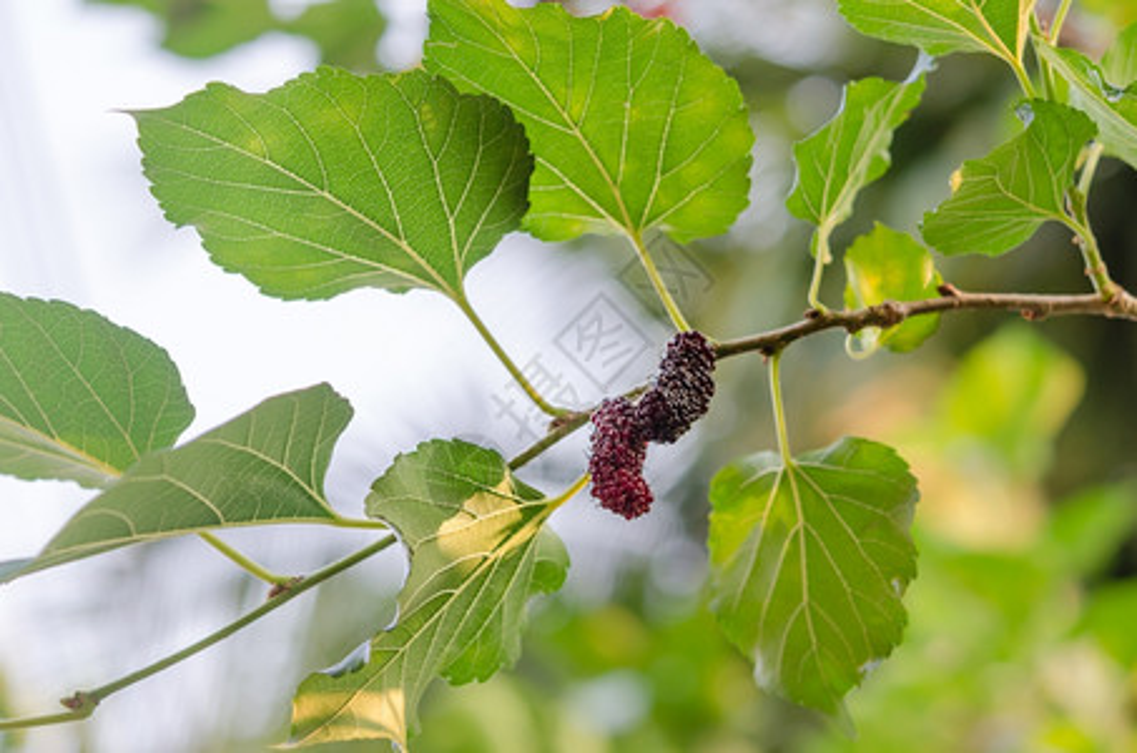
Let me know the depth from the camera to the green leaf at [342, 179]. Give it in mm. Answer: 344
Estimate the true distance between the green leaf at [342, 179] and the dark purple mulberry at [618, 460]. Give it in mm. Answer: 73
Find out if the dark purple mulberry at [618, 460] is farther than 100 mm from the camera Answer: yes
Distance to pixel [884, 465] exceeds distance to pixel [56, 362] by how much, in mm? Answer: 63
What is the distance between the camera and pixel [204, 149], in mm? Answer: 335
